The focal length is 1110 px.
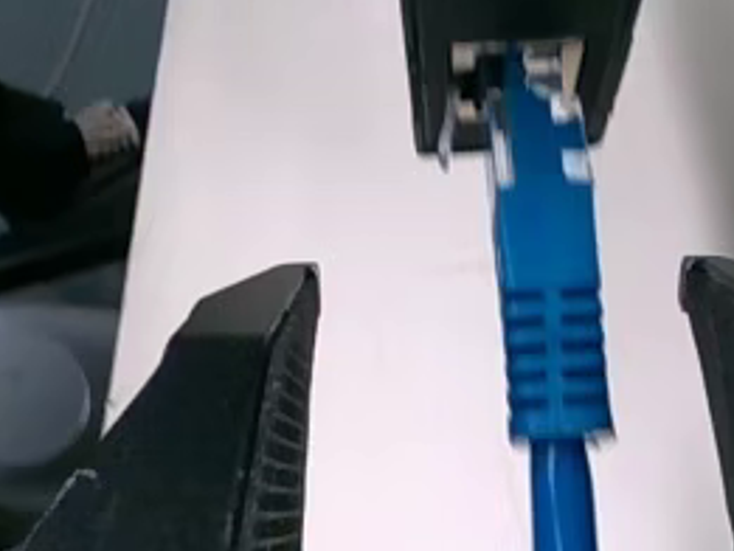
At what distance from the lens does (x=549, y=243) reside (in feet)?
0.359

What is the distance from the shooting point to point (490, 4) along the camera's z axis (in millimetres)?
112

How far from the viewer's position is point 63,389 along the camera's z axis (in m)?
0.453

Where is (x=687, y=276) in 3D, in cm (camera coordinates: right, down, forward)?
(3.0, 0.0, 10.5)

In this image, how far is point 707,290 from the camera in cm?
9.9

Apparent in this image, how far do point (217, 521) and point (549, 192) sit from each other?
0.191 ft

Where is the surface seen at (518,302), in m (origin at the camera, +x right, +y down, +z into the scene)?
(0.015, 0.002, 0.109)

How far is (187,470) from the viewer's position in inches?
2.66

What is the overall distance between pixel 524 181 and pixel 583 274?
1.1 centimetres

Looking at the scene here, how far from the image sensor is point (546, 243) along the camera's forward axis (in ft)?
0.359

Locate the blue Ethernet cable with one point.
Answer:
(552,338)

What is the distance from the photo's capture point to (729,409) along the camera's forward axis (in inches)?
3.72

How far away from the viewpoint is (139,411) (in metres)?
0.072
